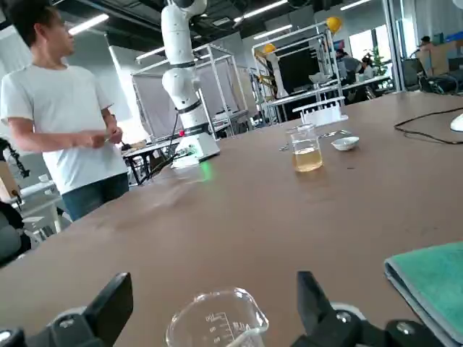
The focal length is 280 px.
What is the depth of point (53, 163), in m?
1.29
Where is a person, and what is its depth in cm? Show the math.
Pixel: (61, 116)
Opposite edges: (10, 131), (98, 80)
Apparent size = sqrt((98 - 10)^2 + (131 - 80)^2) = 102 px
True size ≈ 47.4 cm
Depth = focal length * true size / apparent size = 280 * 47.4 / 102 = 130.1 cm
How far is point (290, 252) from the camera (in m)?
0.35
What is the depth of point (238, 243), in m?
0.41
